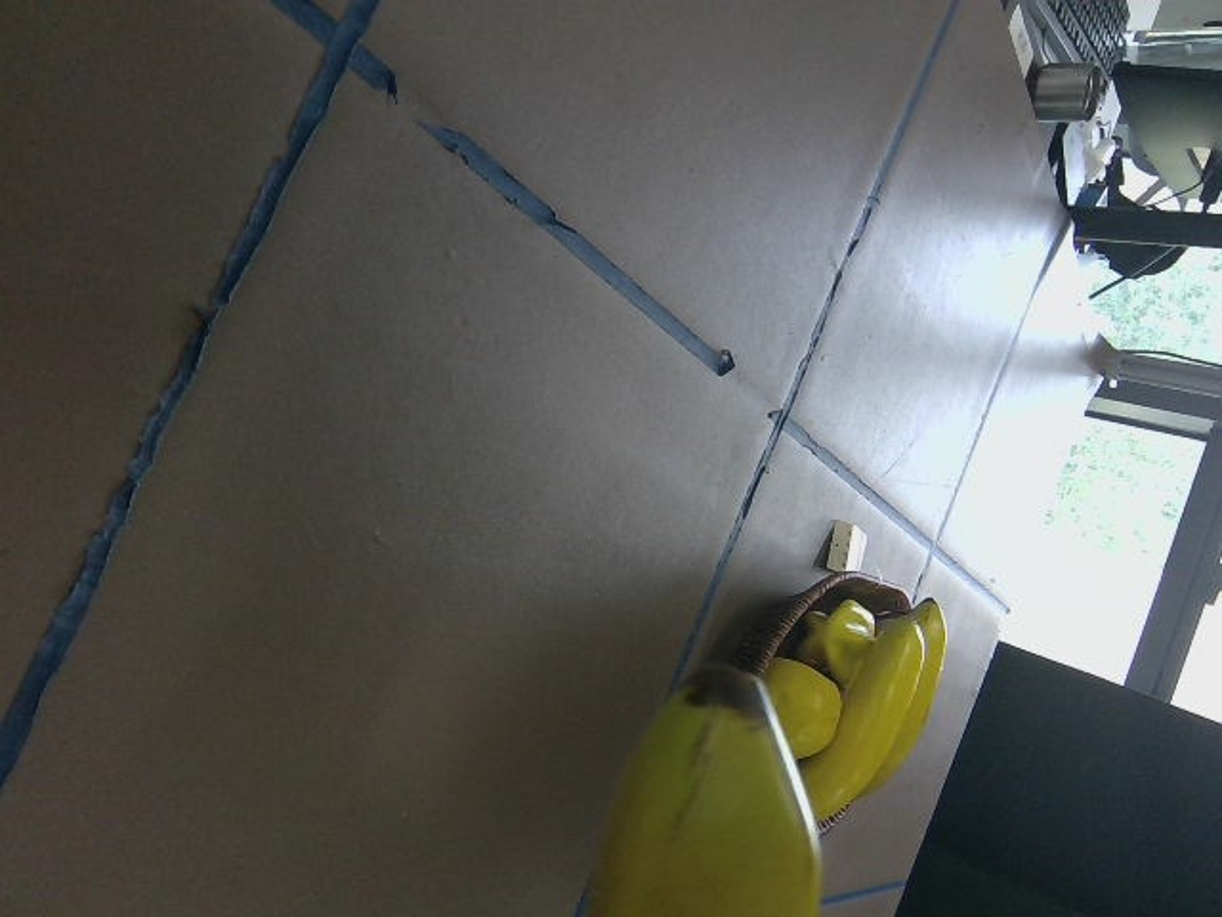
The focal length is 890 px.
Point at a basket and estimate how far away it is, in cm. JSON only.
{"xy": [760, 644], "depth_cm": 62.9}
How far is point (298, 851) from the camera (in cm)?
39.6
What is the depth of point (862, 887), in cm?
105.8
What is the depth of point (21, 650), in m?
0.29
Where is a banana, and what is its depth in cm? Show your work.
Pixel: (881, 692)
Endpoints: (842, 704), (896, 737)
Size in the image = √((896 - 842)² + (737 - 704)²) = 63 px
Real size ≈ 4.5 cm
Distance from the camera = focal length · real size / size in the image = 890 · 4.5 / 63 = 63.6 cm
